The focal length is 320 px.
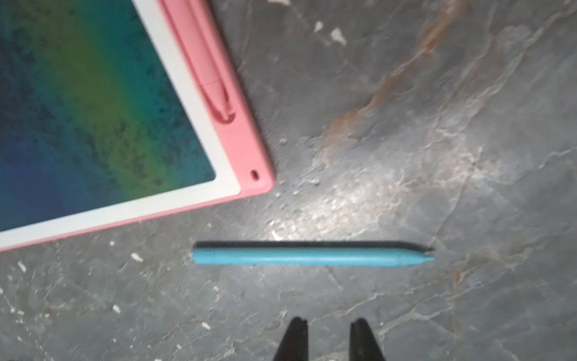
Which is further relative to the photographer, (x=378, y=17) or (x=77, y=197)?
(x=77, y=197)

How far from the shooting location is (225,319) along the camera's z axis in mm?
203

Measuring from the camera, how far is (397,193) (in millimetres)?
132

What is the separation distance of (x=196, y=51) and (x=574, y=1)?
0.129m

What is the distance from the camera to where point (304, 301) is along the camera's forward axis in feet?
0.585

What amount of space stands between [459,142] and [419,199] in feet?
0.094

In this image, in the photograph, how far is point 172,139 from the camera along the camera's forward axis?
145mm

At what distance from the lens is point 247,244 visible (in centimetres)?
17.0

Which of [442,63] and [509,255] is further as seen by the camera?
[509,255]

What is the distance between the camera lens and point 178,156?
14.9cm

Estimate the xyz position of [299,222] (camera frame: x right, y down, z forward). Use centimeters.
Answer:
(0.6, 1.8, 15.3)

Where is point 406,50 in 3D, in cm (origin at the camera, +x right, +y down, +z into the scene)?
(4.2, -4.3, 10.4)

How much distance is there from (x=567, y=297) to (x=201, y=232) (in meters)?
0.177

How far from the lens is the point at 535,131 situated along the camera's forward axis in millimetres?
103

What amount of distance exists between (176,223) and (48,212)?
0.229ft

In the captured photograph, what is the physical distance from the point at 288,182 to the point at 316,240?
3.2 cm

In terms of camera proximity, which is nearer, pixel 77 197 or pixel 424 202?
pixel 424 202

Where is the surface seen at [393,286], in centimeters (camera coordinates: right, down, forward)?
(5.3, 4.9, 15.7)

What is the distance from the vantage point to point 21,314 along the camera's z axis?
0.257m

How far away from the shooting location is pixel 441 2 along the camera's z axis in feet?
0.307

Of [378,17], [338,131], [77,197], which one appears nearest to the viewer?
[378,17]

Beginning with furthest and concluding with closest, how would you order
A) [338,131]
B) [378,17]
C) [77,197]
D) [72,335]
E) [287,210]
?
[72,335] → [77,197] → [287,210] → [338,131] → [378,17]

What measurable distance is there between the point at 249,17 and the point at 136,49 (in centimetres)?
4.7
